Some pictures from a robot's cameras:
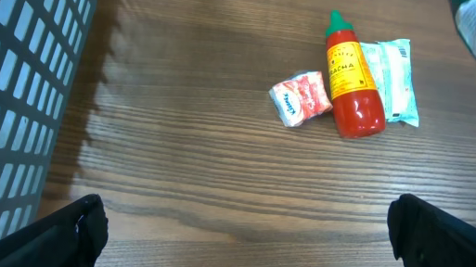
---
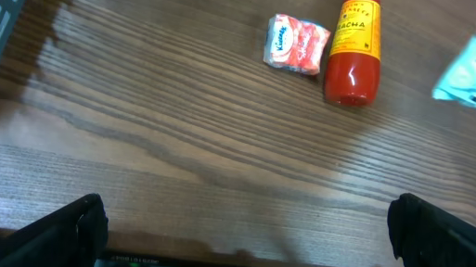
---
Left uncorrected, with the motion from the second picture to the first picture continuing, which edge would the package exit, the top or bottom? Bottom
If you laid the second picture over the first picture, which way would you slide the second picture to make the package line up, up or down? Down
